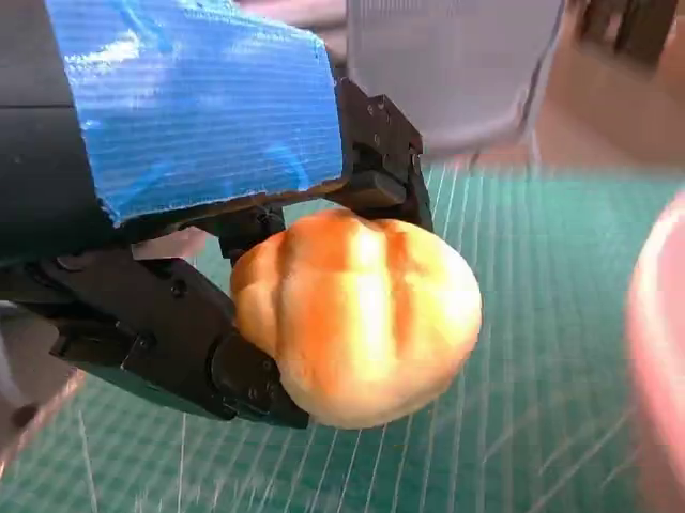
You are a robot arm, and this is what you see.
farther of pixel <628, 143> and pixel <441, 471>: pixel <628, 143>
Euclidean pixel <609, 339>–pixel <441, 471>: 103 millimeters
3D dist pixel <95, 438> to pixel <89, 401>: 23 millimeters
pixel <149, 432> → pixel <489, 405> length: 147 millimeters
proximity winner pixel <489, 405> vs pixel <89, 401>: pixel <489, 405>
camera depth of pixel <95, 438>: 183 millimeters
